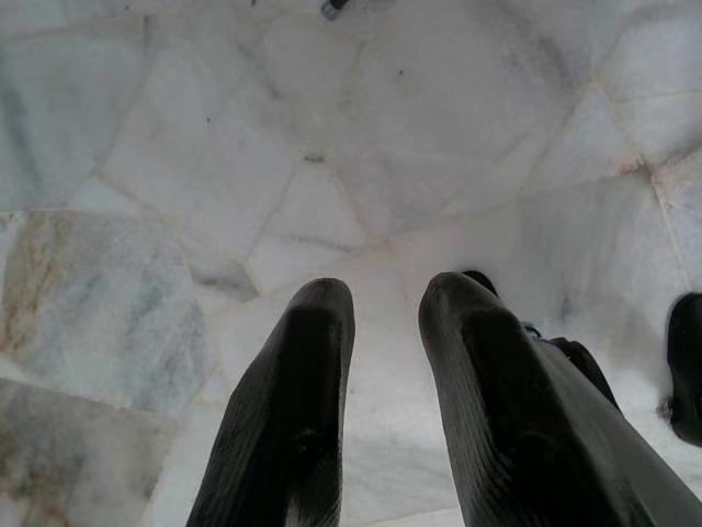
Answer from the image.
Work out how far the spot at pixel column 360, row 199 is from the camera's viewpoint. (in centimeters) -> approximately 66.7 centimetres
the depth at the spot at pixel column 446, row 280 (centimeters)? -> approximately 9.3 centimetres
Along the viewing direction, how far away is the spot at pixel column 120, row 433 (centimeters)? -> approximately 74.7 centimetres
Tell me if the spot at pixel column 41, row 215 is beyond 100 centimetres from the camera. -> no
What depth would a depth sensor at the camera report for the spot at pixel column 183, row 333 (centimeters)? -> approximately 72.3 centimetres
